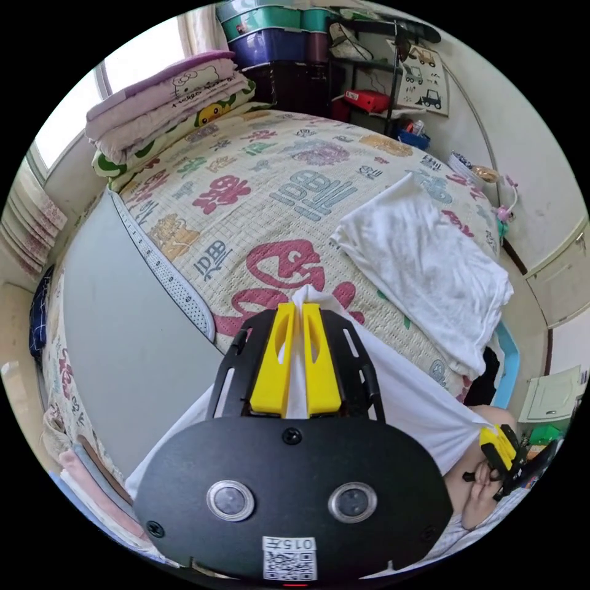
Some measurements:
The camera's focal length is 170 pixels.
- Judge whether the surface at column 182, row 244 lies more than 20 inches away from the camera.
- No
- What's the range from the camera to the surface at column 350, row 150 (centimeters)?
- The camera is 39.1 centimeters from the surface at column 350, row 150.
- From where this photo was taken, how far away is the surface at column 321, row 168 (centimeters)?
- The camera is 35.5 centimeters from the surface at column 321, row 168.
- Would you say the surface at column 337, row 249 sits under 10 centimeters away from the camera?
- No
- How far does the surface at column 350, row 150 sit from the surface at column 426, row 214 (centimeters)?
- Best guess: 32.9 centimeters.
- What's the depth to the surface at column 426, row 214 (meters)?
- Depth: 0.258 meters.
